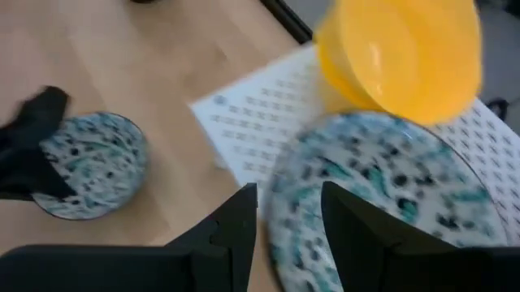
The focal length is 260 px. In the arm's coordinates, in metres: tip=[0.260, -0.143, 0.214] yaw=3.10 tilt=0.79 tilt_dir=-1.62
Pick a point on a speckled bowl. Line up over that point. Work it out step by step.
Speckled bowl: at (96, 148)
Where the gripper would land: (281, 205)
Error right in the picture ~ -0.200 m
Error up in the picture ~ 0.096 m
Picture right, in the arm's axes = (cos(yaw), sin(yaw)) = (cos(3.10), sin(3.10)) = (-0.999, 0.042)
Picture up, in the arm's axes = (-sin(yaw), cos(yaw)) = (-0.042, -0.999)
Move = error right * picture right + error up * picture up = -0.200 * (-0.999, 0.042) + 0.096 * (-0.042, -0.999) = (0.196, -0.104) m
Goal = tip + move = (0.260, -0.143) + (0.196, -0.104) = (0.456, -0.247) m
Length of the move = sqrt(0.196**2 + (-0.104)**2) = 0.222 m
Lined up already (within 0.02 m)? 0.222 >= 0.02, so no
